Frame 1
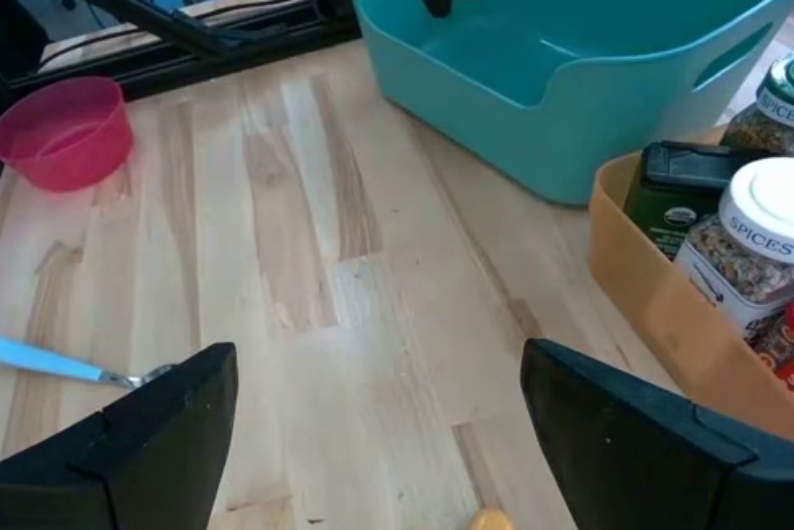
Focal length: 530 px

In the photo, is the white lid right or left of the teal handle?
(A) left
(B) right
B
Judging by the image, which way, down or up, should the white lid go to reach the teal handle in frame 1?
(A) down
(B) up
A
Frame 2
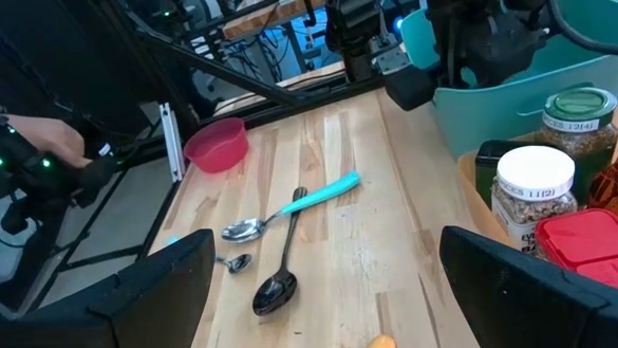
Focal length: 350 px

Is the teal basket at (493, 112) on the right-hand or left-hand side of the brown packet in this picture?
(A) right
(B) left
B
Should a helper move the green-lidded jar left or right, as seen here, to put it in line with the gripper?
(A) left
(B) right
A
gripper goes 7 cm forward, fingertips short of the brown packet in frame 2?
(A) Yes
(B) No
A
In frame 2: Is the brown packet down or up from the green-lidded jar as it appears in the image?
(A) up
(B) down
B
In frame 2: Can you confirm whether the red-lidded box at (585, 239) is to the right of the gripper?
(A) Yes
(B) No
A
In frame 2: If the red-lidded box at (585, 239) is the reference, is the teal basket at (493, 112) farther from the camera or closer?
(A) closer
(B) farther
B
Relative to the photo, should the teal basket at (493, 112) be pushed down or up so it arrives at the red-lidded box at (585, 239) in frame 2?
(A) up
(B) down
B
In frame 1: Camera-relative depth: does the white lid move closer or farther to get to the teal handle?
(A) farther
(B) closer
A
